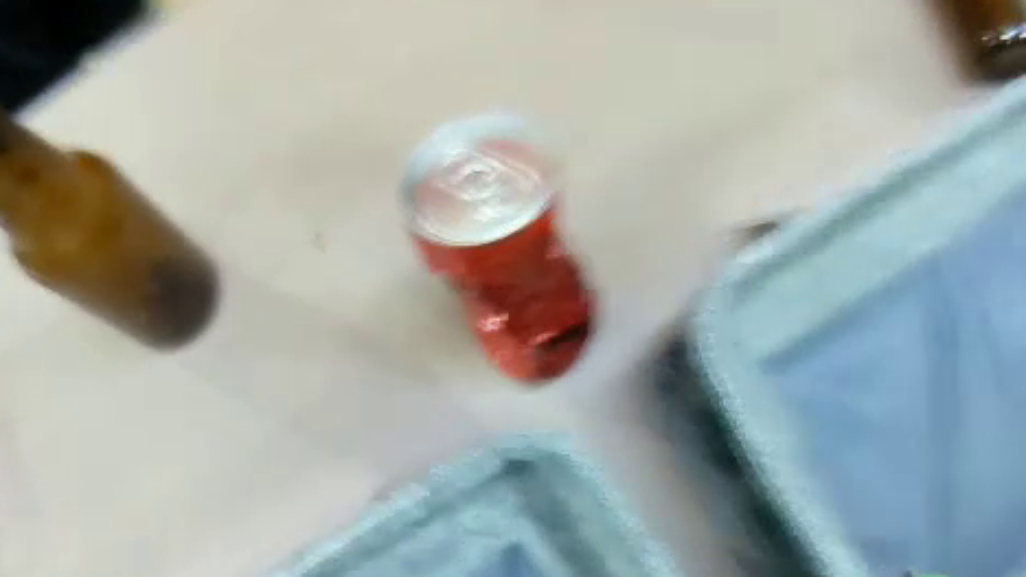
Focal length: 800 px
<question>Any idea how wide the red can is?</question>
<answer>around 0.043 m</answer>
